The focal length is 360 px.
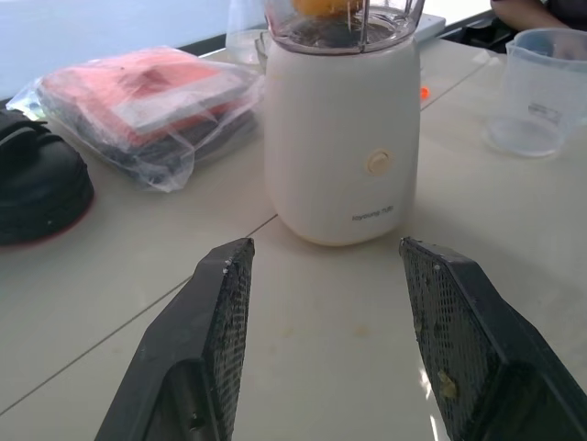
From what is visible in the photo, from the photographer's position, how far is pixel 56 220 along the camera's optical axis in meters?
0.347

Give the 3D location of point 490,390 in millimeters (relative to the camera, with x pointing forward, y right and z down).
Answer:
(60, 33, 29)

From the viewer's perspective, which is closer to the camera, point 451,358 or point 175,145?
point 451,358

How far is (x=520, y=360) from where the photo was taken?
0.058m

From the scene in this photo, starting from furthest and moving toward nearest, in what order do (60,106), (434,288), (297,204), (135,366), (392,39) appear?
(60,106) → (297,204) → (392,39) → (434,288) → (135,366)

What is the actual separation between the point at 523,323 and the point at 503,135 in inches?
18.27

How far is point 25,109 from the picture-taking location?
46.4 cm

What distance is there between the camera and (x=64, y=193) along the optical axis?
346mm

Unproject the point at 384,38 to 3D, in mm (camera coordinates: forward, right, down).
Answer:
(230, 59, -117)

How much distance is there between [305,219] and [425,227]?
126 millimetres

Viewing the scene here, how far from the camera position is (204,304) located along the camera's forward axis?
0.220 ft

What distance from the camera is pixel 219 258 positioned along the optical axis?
0.081 meters

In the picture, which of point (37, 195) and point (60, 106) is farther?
point (60, 106)

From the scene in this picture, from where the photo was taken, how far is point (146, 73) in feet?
1.426

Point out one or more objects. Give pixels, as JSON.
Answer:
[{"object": "clear measuring cup", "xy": [541, 101]}]

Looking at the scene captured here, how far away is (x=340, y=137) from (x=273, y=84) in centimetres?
6.5

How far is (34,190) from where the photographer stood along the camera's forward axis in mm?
321
